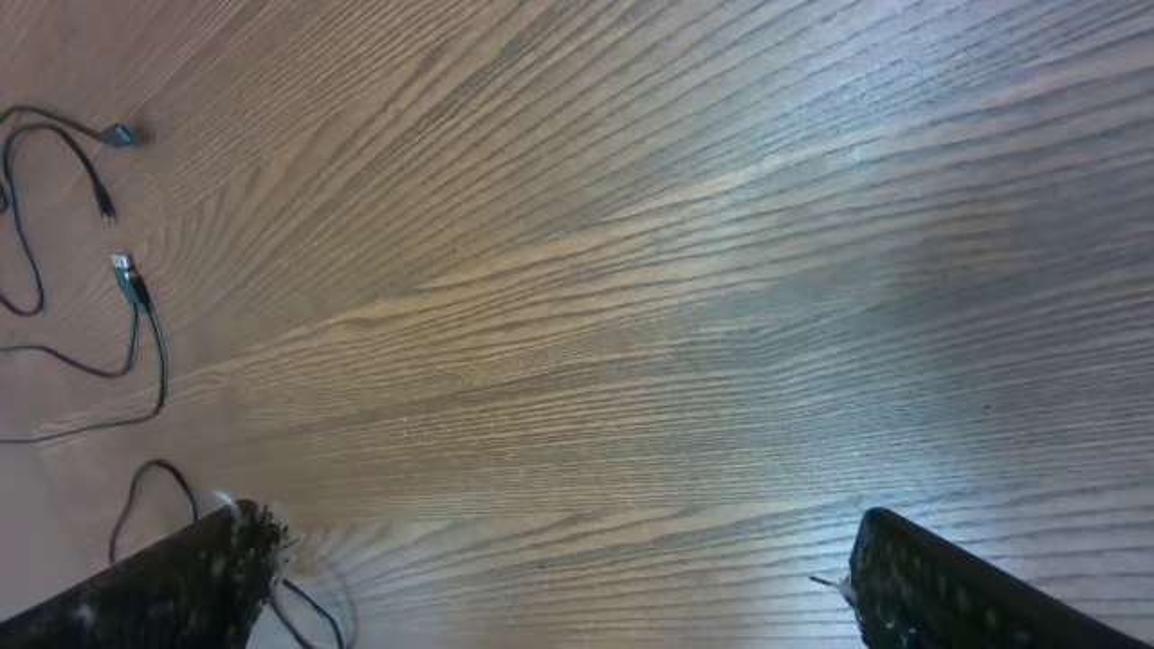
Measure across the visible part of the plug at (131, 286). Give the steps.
Physical size: about 5.1 cm
Edge pixels: (116, 255), (142, 306)
Size in the image = sqrt((142 - 116)^2 + (306 - 255)^2) = 57 px
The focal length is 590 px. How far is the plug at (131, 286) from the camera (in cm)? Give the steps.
Depth = focal length * physical size / size in the image = 590 * 5.1 / 57 = 52.8 cm
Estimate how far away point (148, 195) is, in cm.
49.4
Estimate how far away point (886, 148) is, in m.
0.234
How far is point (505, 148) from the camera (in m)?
0.317
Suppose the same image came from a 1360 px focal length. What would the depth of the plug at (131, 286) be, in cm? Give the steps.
Depth = focal length * physical size / size in the image = 1360 * 5.1 / 57 = 121.7 cm
